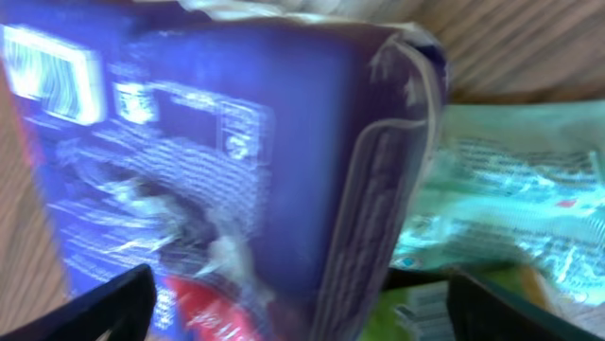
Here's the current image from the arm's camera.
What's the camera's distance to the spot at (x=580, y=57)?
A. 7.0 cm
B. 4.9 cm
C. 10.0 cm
C
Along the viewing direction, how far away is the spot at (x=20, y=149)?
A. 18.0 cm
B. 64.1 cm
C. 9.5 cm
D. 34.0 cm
A
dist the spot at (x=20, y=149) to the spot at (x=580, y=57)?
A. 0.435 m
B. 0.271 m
B
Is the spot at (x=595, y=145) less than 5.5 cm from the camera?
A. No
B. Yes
A
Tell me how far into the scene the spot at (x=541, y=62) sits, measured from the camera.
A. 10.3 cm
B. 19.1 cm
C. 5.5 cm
A
